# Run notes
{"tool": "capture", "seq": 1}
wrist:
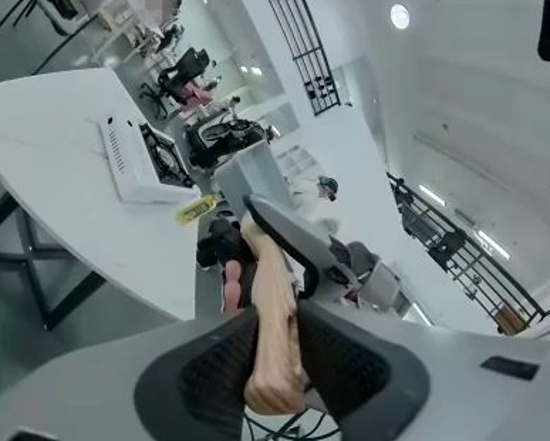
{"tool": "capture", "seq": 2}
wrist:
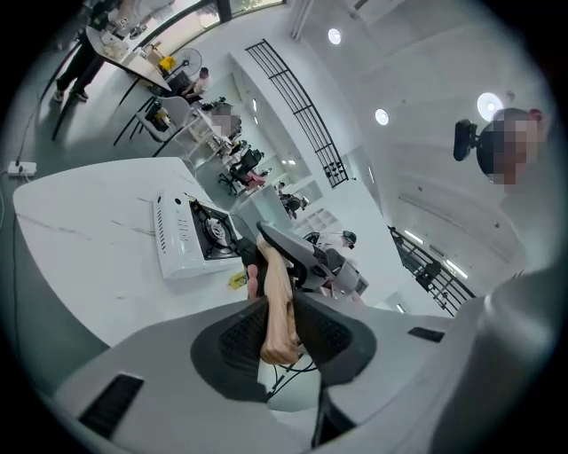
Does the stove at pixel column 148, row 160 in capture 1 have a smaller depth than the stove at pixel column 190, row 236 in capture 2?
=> no
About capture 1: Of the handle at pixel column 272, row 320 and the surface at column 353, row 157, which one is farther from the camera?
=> the surface at column 353, row 157
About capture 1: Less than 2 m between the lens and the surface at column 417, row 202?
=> no
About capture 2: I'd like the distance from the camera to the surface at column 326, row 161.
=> about 4.6 m
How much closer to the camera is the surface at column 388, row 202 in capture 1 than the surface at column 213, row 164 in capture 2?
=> 0.4 m
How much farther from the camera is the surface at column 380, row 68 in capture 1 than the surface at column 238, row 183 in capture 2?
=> 1.1 m
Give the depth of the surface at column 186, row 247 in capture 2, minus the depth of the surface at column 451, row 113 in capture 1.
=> -3.5 m
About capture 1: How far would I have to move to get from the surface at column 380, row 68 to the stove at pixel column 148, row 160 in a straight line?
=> about 6.5 m
